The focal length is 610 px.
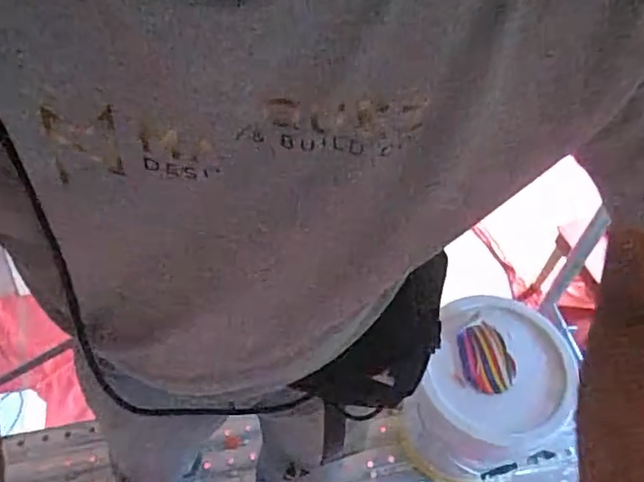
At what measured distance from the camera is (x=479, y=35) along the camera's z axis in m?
0.242

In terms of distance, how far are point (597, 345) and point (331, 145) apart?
0.215 meters

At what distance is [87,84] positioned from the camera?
0.243m

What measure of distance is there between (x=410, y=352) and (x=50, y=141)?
393 mm

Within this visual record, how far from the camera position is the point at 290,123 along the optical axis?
27.6 cm

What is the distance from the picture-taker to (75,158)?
0.888 ft

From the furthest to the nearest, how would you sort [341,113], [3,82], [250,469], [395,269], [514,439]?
[250,469] > [514,439] > [395,269] > [341,113] > [3,82]

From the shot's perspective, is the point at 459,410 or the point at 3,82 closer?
the point at 3,82

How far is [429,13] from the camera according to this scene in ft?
0.761

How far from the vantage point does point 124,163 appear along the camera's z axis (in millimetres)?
278

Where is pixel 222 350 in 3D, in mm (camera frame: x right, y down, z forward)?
(-66, 72, 407)

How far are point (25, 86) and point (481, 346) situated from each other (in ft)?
3.439

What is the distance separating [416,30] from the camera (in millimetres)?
238

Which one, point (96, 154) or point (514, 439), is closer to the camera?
point (96, 154)

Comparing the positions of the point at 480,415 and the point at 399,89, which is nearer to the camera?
the point at 399,89

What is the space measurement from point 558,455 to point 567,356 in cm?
39.3

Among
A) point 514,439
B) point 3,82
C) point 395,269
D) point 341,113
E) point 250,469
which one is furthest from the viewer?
point 250,469

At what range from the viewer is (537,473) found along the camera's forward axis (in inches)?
55.68

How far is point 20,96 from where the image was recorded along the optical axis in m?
0.242

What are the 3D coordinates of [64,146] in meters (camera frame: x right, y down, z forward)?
(-0.111, -0.041, 0.264)

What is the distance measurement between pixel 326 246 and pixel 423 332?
266mm

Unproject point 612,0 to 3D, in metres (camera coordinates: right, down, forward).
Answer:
(0.112, -0.093, 0.235)

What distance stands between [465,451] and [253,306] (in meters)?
1.012
